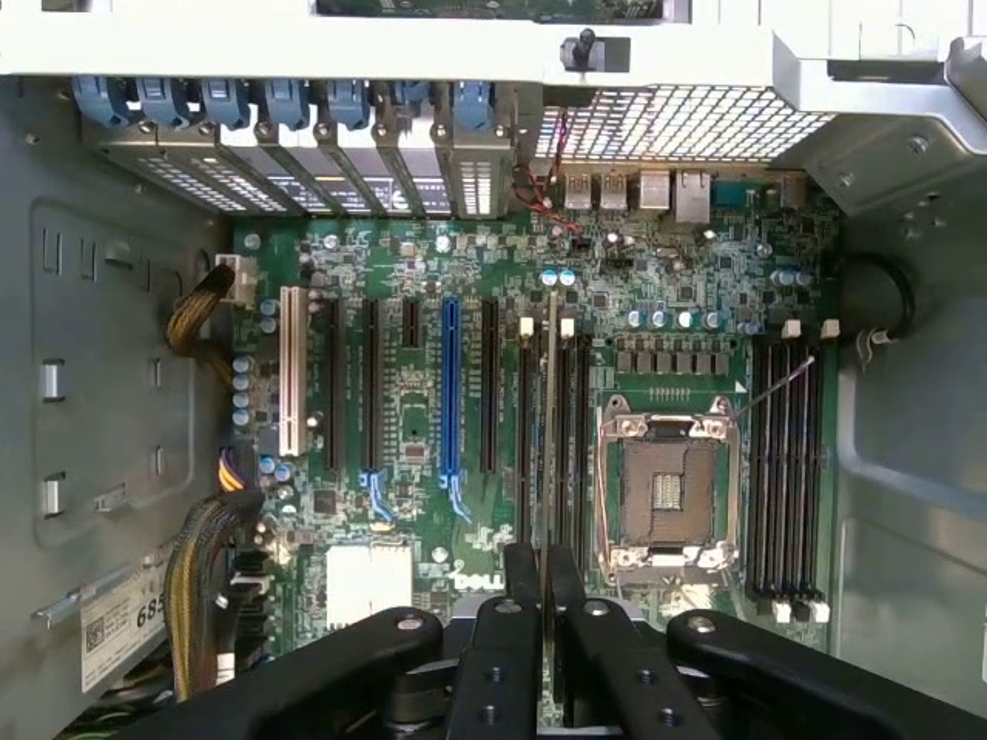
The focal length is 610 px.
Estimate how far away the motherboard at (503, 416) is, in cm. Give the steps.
Actual size ≈ 31.7 cm
Edge pixels: (233, 419), (833, 414)
Size in the image = sqrt((833 - 233)^2 + (419 - 414)^2) = 600 px
Depth = focal length * actual size / size in the image = 610 * 31.7 / 600 = 32.2 cm
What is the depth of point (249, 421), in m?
0.319
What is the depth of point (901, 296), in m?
0.273
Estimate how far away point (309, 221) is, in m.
0.319
